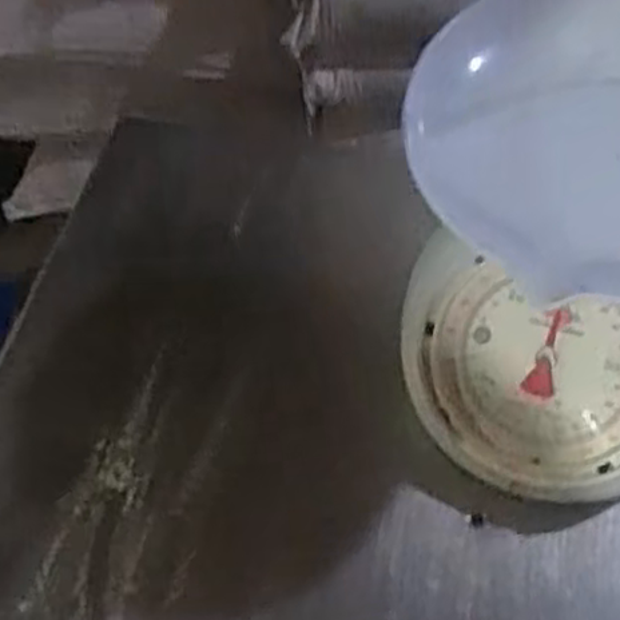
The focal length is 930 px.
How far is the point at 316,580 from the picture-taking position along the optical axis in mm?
487

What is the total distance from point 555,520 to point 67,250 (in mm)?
411

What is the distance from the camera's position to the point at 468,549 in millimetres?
490

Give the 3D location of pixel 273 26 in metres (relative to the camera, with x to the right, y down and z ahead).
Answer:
(-0.040, -0.318, 1.101)

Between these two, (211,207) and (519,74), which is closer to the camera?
(519,74)

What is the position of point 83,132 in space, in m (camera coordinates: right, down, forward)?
(-0.322, -0.249, 1.387)

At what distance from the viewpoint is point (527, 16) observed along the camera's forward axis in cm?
44.9

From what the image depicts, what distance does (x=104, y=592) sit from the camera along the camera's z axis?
49.3 cm

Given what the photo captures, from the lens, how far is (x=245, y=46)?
1139 mm

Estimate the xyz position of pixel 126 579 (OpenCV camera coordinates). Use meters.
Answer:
(-0.099, 0.145, 0.496)

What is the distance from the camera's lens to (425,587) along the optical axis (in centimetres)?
47.8

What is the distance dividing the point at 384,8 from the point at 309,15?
83mm

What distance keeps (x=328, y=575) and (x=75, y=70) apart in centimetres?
99.3

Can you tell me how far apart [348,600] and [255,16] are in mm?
786

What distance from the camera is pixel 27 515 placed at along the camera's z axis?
1.735ft

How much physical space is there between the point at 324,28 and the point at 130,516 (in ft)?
2.37

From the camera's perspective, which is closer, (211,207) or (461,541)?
(461,541)

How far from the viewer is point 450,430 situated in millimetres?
504

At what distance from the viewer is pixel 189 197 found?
0.69m

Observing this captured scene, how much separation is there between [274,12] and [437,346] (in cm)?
68.6
